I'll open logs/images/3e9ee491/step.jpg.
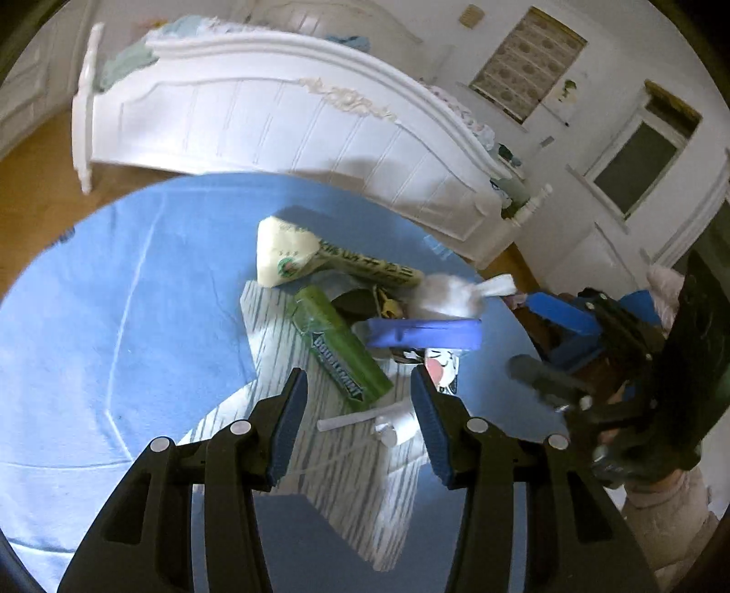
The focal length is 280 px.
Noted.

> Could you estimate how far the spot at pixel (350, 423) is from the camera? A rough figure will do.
158 millimeters
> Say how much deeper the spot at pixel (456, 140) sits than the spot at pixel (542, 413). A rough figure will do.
547 millimeters
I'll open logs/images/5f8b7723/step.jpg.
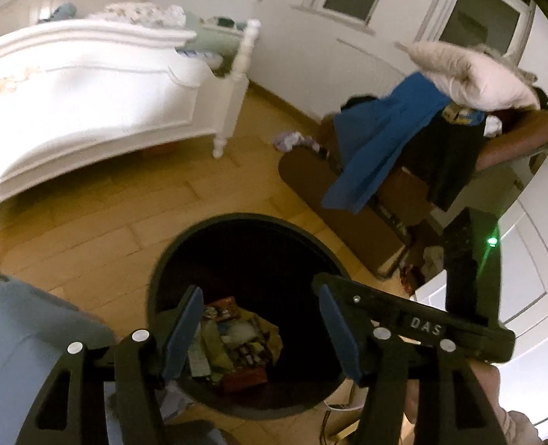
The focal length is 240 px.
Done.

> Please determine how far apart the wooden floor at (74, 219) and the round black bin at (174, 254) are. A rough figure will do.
735 millimeters
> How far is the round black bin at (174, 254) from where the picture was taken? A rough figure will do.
271 millimeters
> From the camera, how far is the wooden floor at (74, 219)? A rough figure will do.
656 millimeters
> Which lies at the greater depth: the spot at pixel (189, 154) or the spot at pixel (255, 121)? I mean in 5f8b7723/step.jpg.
The spot at pixel (255, 121)
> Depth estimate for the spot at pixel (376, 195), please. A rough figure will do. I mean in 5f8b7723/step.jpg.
833 millimeters
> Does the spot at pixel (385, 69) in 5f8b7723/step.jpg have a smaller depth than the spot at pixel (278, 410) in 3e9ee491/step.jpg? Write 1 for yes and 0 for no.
0
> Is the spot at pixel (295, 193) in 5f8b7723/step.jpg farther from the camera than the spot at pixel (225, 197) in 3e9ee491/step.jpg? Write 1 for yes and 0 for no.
1
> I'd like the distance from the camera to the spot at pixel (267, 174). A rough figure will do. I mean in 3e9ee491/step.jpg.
249 millimeters
